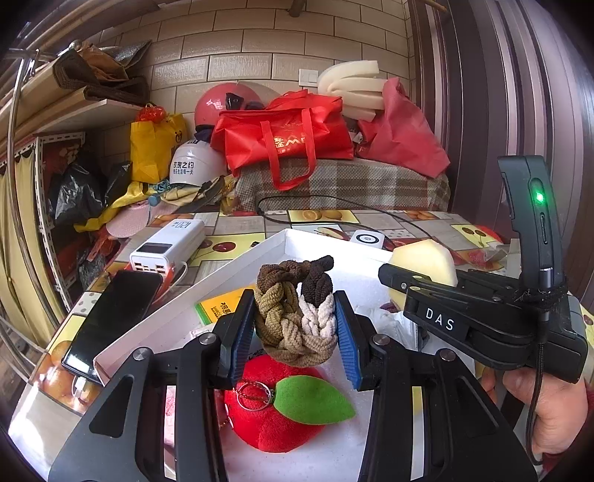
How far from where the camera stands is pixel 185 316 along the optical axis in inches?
7.41

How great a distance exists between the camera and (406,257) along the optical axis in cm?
17.3

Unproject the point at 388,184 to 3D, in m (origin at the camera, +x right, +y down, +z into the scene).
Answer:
(0.296, -0.182, 0.658)

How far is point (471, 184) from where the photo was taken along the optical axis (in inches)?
26.55

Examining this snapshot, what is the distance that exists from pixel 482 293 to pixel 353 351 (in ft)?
0.45

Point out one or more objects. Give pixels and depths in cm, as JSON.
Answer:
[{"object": "white tray", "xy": [223, 271], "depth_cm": 23.3}, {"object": "red plush apple", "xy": [271, 419], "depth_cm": 9.1}, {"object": "black phone", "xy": [111, 315], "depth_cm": 17.1}, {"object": "white power bank", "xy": [167, 248], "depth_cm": 27.4}]

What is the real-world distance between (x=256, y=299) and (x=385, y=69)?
3.899ft

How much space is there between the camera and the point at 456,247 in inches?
15.80

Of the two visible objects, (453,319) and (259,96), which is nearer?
(453,319)

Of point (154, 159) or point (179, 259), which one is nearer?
point (179, 259)

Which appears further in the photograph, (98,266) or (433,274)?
(98,266)

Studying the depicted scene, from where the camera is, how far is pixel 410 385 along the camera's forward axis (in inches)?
2.05

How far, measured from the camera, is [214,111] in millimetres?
614

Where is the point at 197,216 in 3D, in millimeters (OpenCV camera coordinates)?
(-221, -61, 492)

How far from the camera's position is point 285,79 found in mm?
783

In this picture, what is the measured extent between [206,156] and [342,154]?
0.43 meters

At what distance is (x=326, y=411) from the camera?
0.09 m

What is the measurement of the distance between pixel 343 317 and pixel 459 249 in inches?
17.65
